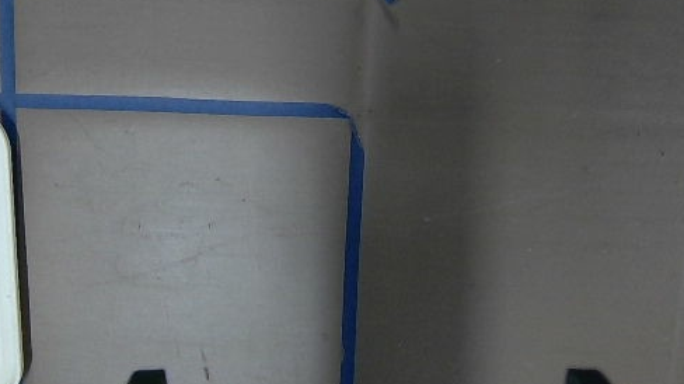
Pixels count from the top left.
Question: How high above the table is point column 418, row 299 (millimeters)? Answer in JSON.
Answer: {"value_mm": 0}

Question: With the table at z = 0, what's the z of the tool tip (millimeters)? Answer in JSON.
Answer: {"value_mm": 297}

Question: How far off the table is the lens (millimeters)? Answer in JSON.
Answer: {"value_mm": 447}

